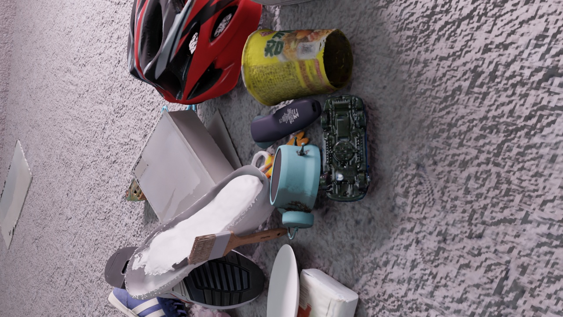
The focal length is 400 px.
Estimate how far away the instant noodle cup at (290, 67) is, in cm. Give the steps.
Edge pixels: (241, 67), (352, 67)
Actual span parallel to the image plane ≈ 13.5 cm
Apparent span = 352 - 241 = 111 px
Depth = focal length · actual span / apparent span = 400 · 13.5 / 111 = 48.6 cm
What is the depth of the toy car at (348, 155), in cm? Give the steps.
Edge pixels: (345, 94), (345, 201)
Actual span parallel to the image plane ≈ 12.1 cm
Apparent span = 201 - 94 = 107 px
Depth = focal length · actual span / apparent span = 400 · 12.1 / 107 = 45.2 cm
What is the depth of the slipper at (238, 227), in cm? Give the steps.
Edge pixels: (126, 287), (268, 182)
Actual span parallel to the image plane ≈ 24.3 cm
Apparent span = √((268 - 126)² + (287 - 182)²) = 177 px
Depth = focal length · actual span / apparent span = 400 · 24.3 / 177 = 54.9 cm
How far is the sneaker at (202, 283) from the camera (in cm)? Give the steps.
Edge pixels: (104, 275), (265, 280)
Actual span parallel to the image plane ≈ 25.5 cm
Apparent span = √((265 - 104)² + (280 - 275)²) = 161 px
Depth = focal length · actual span / apparent span = 400 · 25.5 / 161 = 63.4 cm
